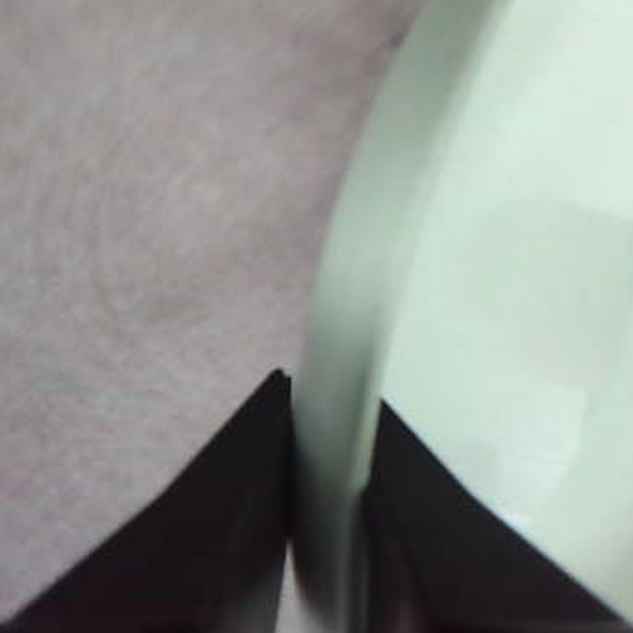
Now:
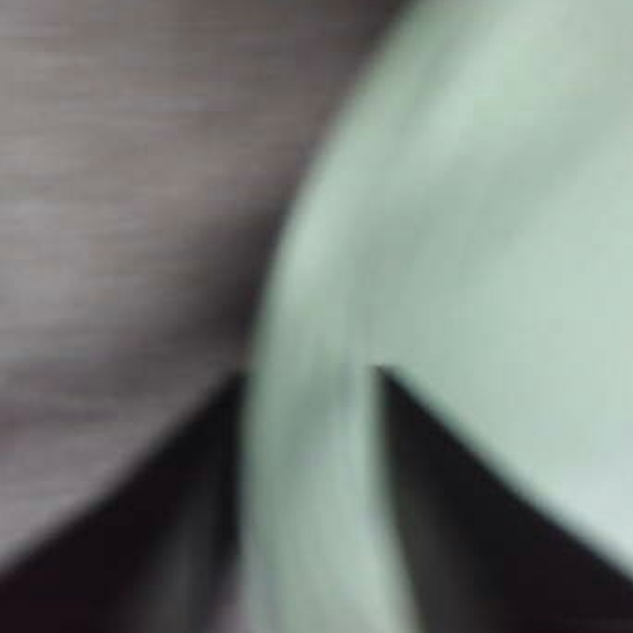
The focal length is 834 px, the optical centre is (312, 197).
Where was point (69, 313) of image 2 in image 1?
out of view
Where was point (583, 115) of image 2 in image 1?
[172, 132]
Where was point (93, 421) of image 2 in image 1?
out of view
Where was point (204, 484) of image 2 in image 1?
on the gripper
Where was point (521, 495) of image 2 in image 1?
on the gripper
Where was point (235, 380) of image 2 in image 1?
on the gripper
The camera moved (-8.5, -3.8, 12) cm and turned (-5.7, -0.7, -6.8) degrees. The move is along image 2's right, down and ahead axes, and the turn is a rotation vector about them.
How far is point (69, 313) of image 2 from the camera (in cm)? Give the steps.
In image 1: out of view, so can't triangulate
Estimated depth ≈ 13.2 cm
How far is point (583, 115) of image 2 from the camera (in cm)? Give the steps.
In image 1: (172, 132)
Lens distortion: small
Without the rotation = (172, 132) rotated by (5.7, 0.7, 6.8) degrees = (194, 32)
Disparity in x = 194 - 583 = -389 px
Pixels from centre = 194 - 312 = -118 px
Depth = (focal length · move right - pixels from centre · move ahead) / disparity = (834 · (-8.5) - (-118) · 12) / (-389) = (-7089 - (-1416)) / (-389) = -5673 / (-389) = 14.6 cm
